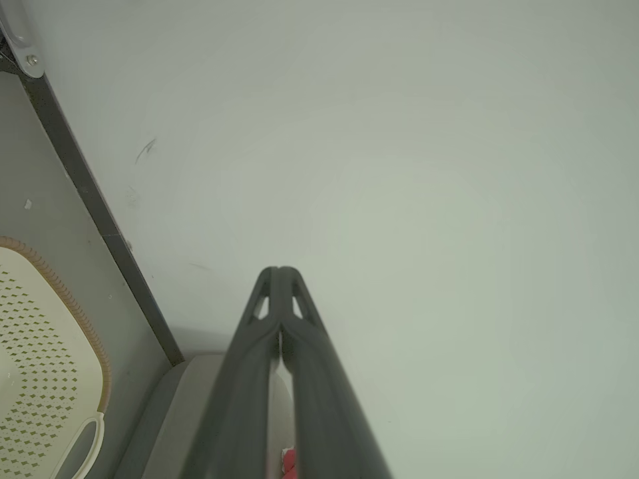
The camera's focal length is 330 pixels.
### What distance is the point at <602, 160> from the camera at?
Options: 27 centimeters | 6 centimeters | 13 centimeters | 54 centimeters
54 centimeters

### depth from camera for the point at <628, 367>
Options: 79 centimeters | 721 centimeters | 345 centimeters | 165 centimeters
79 centimeters

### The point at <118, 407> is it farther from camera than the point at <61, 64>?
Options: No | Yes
Yes

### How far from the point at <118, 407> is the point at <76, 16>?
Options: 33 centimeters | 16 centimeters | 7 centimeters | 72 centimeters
72 centimeters

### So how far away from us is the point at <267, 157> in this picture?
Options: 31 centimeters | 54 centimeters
54 centimeters

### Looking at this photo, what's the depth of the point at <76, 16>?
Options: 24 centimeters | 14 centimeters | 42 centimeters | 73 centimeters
42 centimeters

